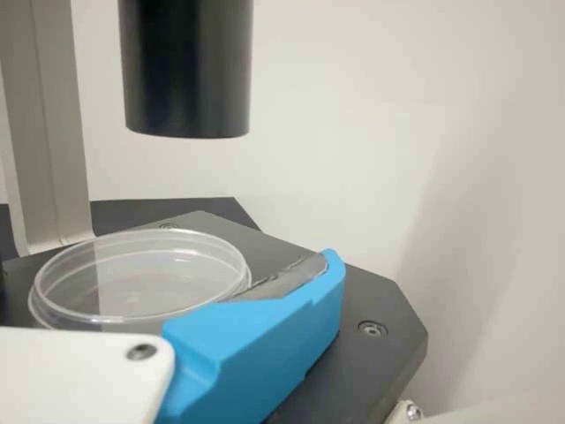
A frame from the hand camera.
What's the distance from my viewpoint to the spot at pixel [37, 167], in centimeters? Around 22.9 centimeters
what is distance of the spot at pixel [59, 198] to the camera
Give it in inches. Around 9.5 inches
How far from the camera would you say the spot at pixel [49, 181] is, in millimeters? Around 236 millimeters
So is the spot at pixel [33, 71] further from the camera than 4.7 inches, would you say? Yes
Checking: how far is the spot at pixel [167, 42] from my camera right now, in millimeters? Around 115 millimeters
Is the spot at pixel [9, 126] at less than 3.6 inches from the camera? No
